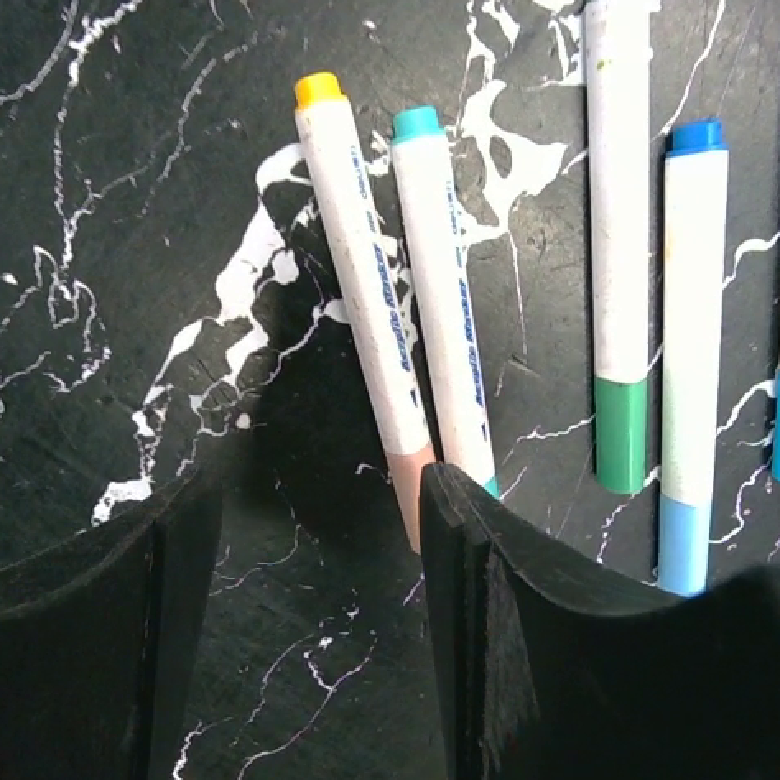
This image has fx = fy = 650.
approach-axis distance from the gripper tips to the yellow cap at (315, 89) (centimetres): 6
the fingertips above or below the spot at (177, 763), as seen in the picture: above
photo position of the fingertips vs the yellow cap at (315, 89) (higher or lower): lower
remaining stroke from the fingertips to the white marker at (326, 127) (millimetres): 59
